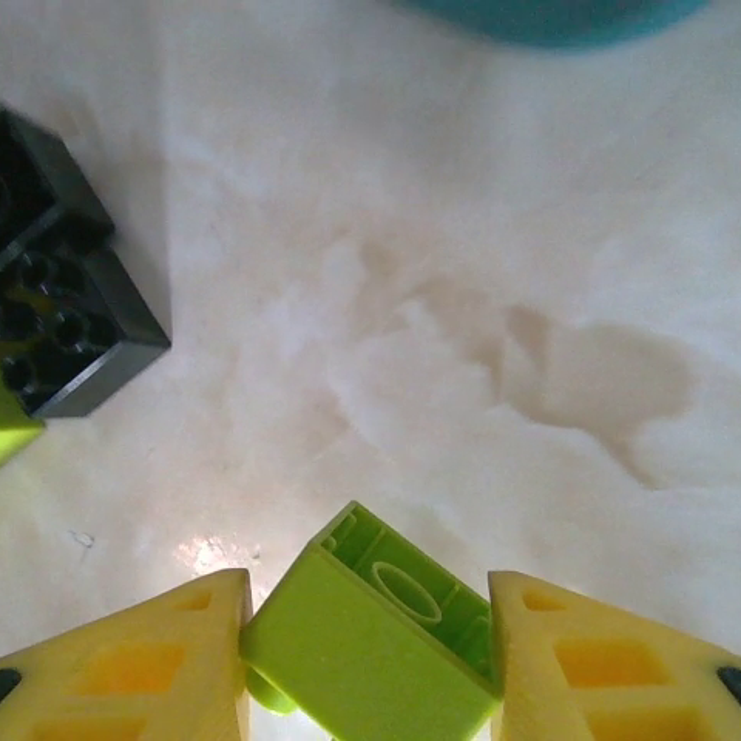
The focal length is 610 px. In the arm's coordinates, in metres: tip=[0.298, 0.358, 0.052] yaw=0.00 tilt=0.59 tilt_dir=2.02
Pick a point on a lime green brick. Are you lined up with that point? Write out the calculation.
Lime green brick: at (368, 639)
Spot straight below the gripper: (360, 606)
Error right in the picture: about 0.005 m
Error up in the picture: about 0.001 m
Picture right, in the arm's axes = (cos(yaw), sin(yaw)) = (cos(0.00), sin(0.00)) = (1.000, 0.000)
Picture up, in the arm's axes = (-sin(yaw), cos(yaw)) = (0.000, 1.000)
Move = error right * picture right + error up * picture up = 0.005 * (1.000, 0.000) + 0.001 * (0.000, 1.000) = (0.005, 0.001) m
New position = tip + move = (0.298, 0.358) + (0.005, 0.001) = (0.303, 0.359) m
Distance to move = sqrt(0.005^2 + 0.001^2) = 0.005 m
Lined up (within 0.02 m)? 0.005 < 0.02, so yes
